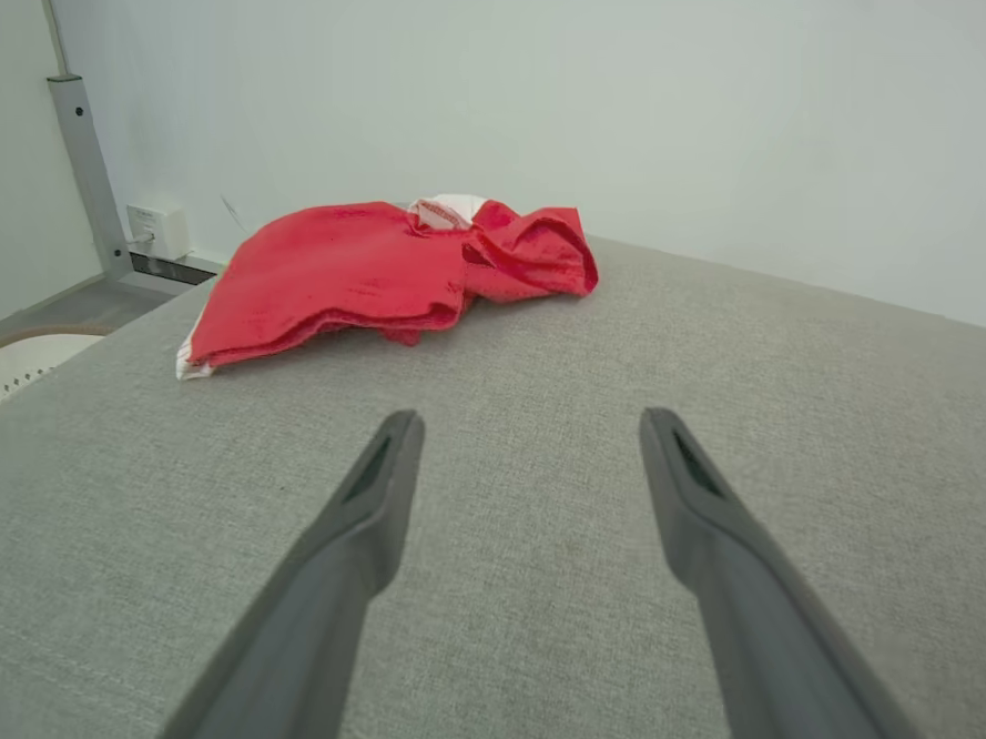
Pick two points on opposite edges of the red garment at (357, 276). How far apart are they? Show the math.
Actual size ≈ 21.6 cm
Opposite edges: (212, 293), (588, 250)
Apparent size = √((588 − 212)² + (293 − 250)²) = 378 px
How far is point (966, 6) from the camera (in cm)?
54.2
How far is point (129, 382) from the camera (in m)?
0.27
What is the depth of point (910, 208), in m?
0.66
